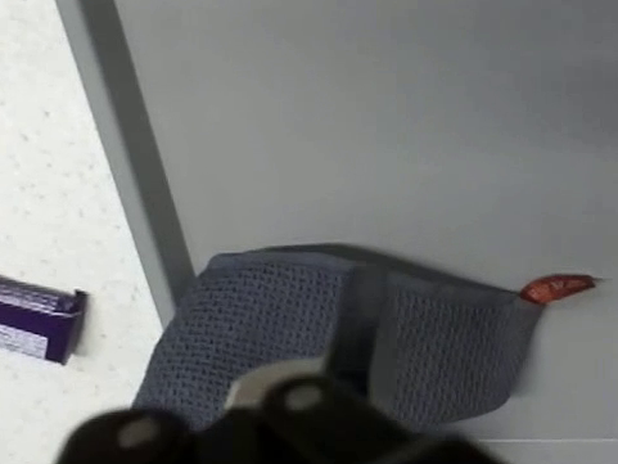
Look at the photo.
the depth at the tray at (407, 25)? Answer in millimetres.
Close to 422 millimetres.
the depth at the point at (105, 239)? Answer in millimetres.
Close to 535 millimetres.
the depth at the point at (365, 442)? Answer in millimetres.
Close to 104 millimetres.
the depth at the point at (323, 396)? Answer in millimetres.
Close to 115 millimetres.
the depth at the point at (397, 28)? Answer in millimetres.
Close to 424 millimetres.
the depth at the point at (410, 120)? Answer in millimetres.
Close to 448 millimetres.
